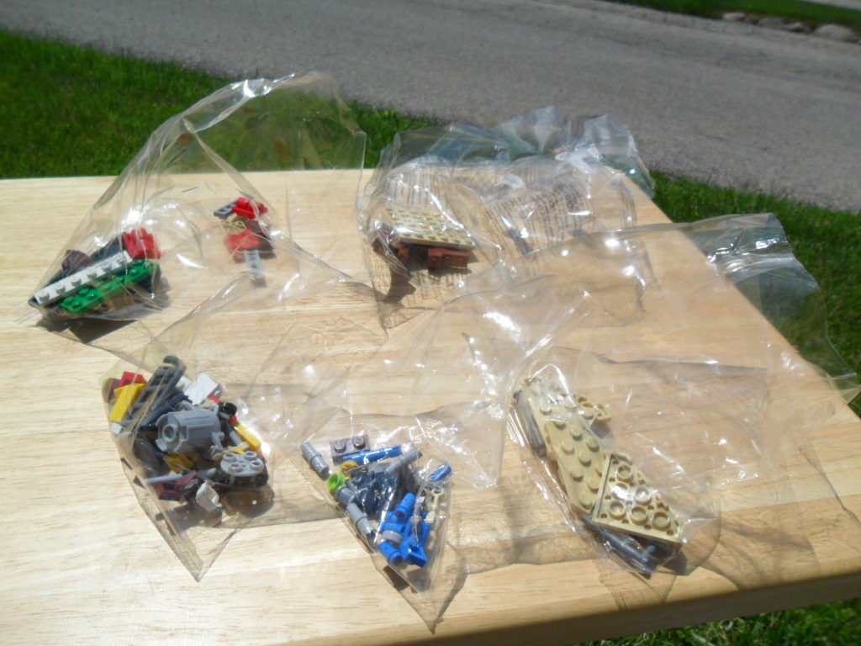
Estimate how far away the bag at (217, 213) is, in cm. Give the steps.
Opposite edges: (27, 298), (357, 185)
Real span: about 18.1 cm
Apparent span = sqrt((357 - 27)^2 + (298 - 185)^2) = 349 px
Focal length: about 670 px
Distance = focal length * real span / apparent span = 670 * 18.1 / 349 = 34.7 cm
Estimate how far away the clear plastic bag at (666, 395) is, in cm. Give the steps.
Opposite edges: (693, 221), (691, 568)
Real span: about 14.4 cm
Apparent span = sqrt((693 - 691)^2 + (568 - 221)^2) = 347 px
Distance = focal length * real span / apparent span = 670 * 14.4 / 347 = 27.8 cm
